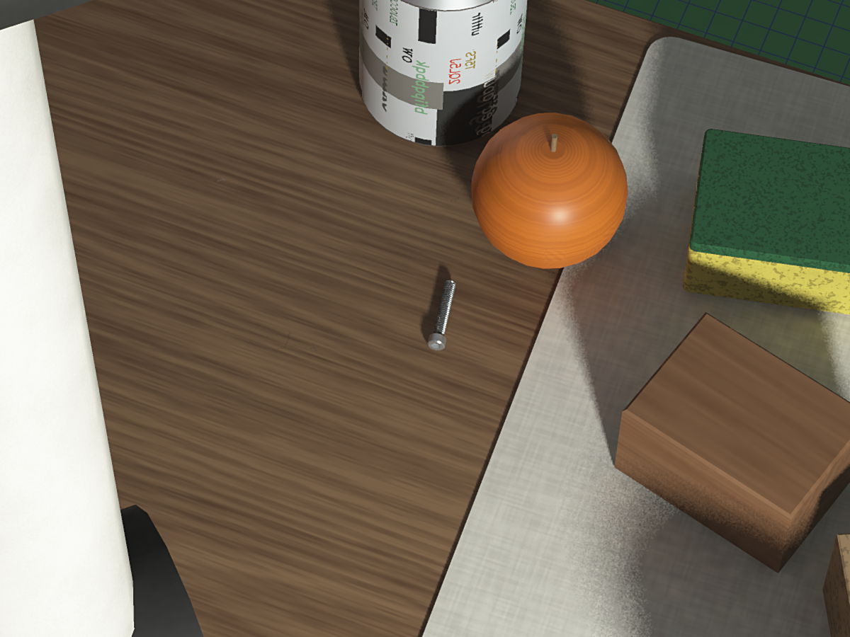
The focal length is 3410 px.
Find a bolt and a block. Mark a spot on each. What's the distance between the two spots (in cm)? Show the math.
Bolt: at (442, 318), depth ≈ 149.3 cm
Block: at (738, 442), depth ≈ 141.1 cm
Difference across the image ≈ 13.2 cm
Depth difference = 149.3 - 141.1 = 8.2 cm
Total distance = √(difference across the image² + depth difference²) = √(13.2² + 8.2²) = 15.5 cm
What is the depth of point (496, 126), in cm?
154.9
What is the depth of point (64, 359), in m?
1.017
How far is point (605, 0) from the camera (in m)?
2.754
